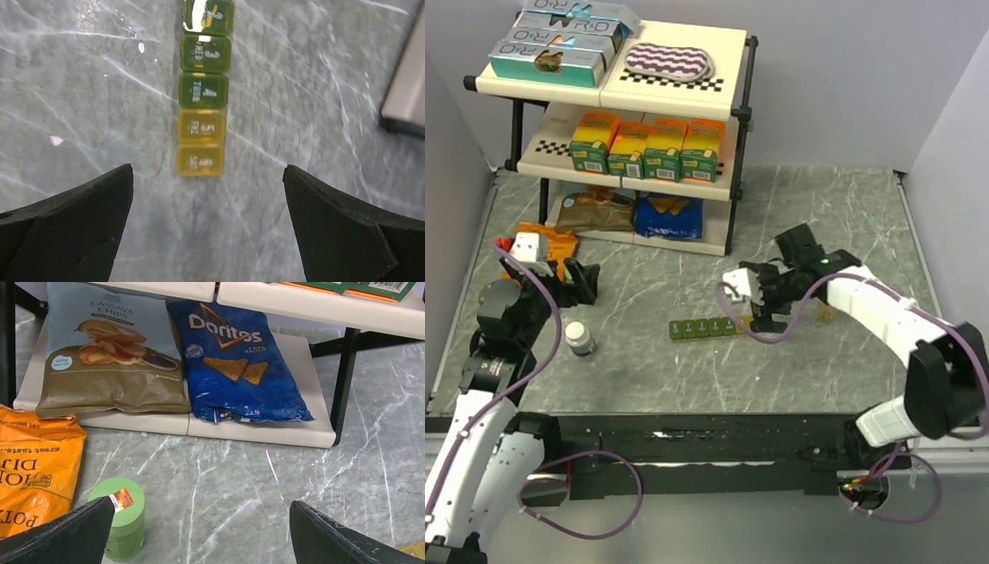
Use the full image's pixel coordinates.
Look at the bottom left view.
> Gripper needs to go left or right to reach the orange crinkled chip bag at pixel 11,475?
That's left.
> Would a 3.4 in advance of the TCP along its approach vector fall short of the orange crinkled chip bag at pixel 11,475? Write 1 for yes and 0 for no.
1
